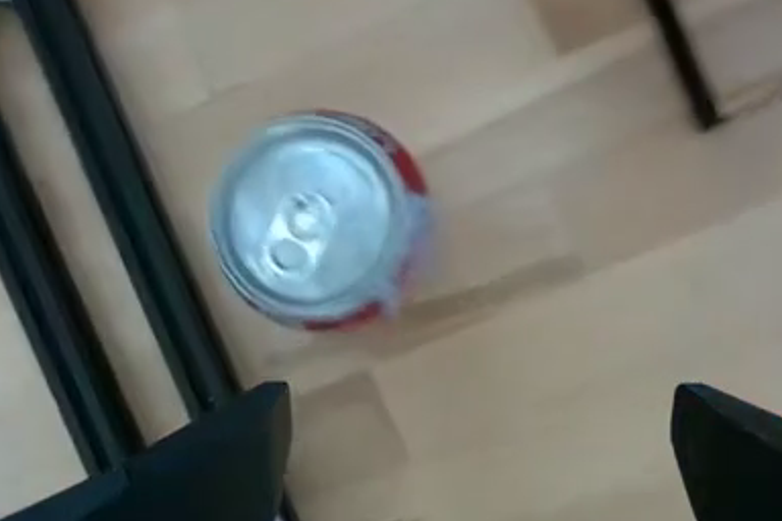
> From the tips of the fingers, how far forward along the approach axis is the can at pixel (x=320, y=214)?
Around 0.074 meters to go.
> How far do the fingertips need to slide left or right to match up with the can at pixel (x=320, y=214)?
Should be 0.036 meters to the left.
